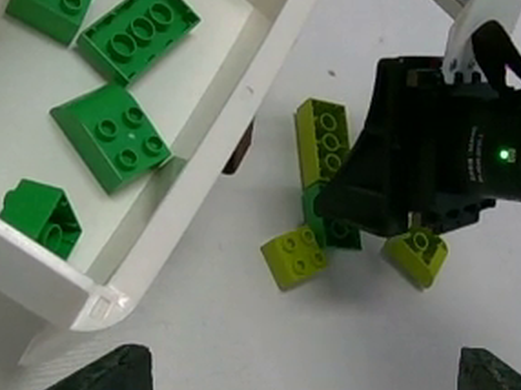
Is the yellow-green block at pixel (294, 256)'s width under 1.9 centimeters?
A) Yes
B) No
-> B)
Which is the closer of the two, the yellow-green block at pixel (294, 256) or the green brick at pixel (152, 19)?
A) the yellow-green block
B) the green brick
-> B)
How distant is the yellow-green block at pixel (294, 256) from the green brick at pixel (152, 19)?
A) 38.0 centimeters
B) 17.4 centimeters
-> B)
